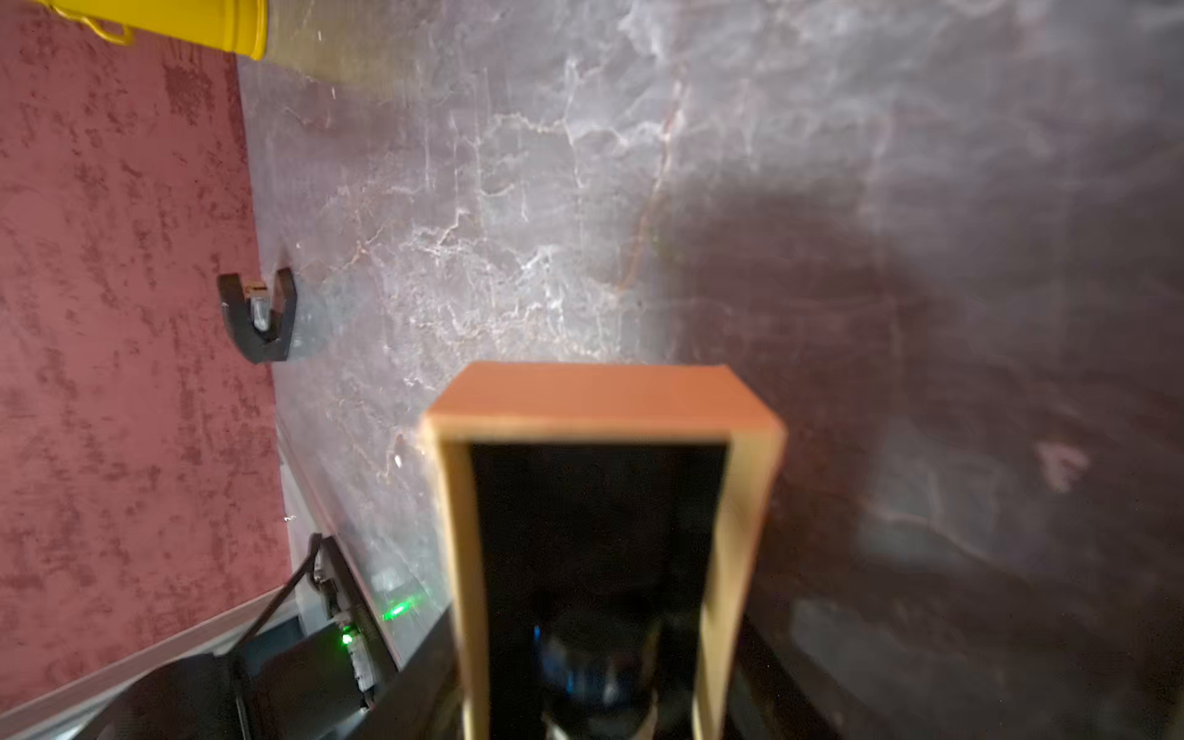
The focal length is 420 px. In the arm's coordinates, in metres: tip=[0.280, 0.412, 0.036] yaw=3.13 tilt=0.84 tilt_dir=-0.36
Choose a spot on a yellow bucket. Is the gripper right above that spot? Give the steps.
Yellow bucket: at (224, 24)
Where the gripper would land: (642, 558)
Gap right in the image ~ -0.316 m
Gap up in the image ~ 0.211 m
Image right, in the arm's axes = (cos(yaw), sin(yaw)) = (cos(3.13), sin(3.13)) = (-1.000, 0.012)
Image up, in the arm's axes = (-sin(yaw), cos(yaw)) = (-0.012, -1.000)
Move = gap right * image right + gap up * image up = -0.316 * (-1.000, 0.012) + 0.211 * (-0.012, -1.000) = (0.313, -0.215) m
New position = tip + move = (0.280, 0.412) + (0.313, -0.215) = (0.593, 0.197) m
Distance to move = sqrt(0.313**2 + (-0.215)**2) = 0.380 m
Lined up (within 0.02 m)? 0.380 >= 0.02, so no
